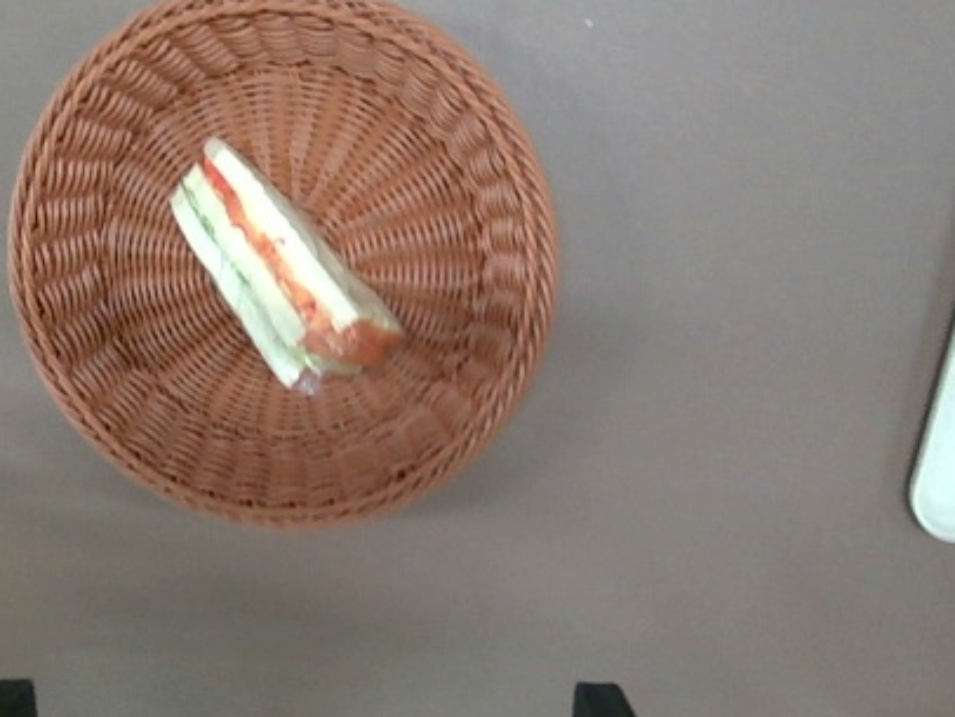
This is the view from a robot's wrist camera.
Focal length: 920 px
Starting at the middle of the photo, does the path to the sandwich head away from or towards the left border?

towards

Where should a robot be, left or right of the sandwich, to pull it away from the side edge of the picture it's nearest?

right

